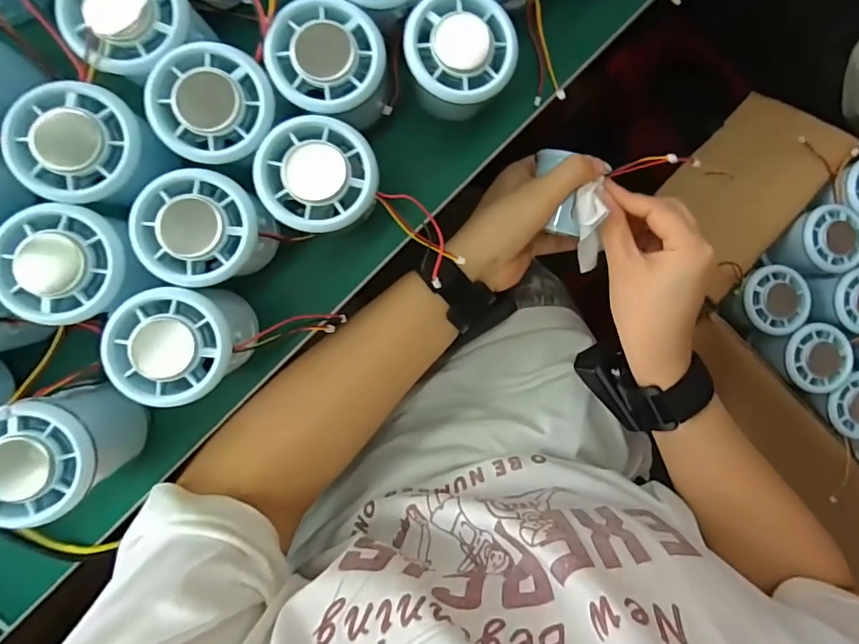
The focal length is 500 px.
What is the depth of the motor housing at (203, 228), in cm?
26.7
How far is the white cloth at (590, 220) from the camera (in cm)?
35.3
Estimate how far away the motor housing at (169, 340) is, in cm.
26.4
